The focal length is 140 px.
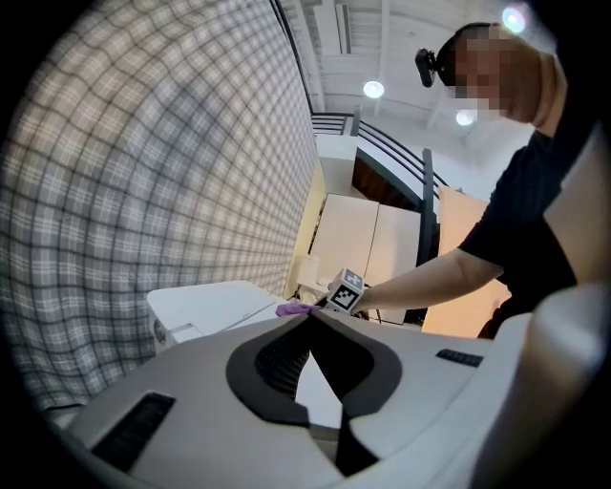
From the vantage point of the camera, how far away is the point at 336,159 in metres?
2.401

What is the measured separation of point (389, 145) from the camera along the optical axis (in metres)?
2.301

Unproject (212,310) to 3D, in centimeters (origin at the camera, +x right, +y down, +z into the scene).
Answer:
(-21.9, 15.7, 28.1)

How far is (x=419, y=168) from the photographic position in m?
2.127

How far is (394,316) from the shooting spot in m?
1.739

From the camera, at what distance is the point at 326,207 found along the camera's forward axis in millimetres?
2330

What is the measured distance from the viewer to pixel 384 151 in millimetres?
2322

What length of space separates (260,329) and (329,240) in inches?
84.43

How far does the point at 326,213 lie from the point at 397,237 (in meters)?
1.184

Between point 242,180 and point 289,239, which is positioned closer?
point 242,180

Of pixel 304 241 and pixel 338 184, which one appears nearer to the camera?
pixel 304 241

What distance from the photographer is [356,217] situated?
2183 mm

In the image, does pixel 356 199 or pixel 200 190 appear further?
pixel 356 199

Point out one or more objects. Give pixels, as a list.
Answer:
- cloth (295,308)

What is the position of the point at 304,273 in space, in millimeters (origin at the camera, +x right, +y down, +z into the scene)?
(-34, 334, 1554)

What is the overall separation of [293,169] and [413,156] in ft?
8.860

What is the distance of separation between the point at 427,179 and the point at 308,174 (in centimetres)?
229.3

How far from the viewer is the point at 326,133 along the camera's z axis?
261.3 cm
